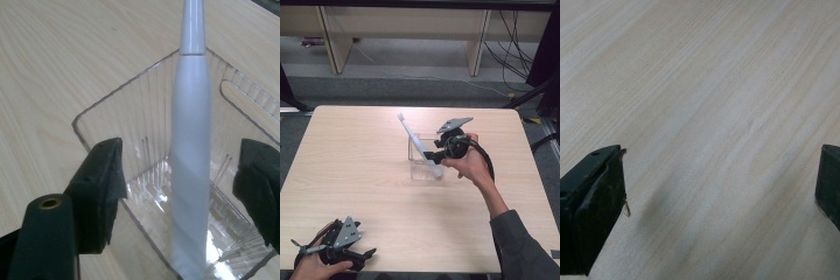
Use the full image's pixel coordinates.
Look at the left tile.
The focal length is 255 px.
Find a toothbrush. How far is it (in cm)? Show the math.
Location: (190, 145)
Endpoints: (172, 139), (210, 140)
Size in the image = √((210 − 172)² + (140 − 139)²) = 38 px
Real size ≈ 2.3 cm
Depth = focal length × real size / size in the image = 255 × 2.3 / 38 = 15.4 cm
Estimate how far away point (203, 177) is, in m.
0.15
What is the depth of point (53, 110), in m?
0.27
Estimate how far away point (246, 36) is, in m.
0.34
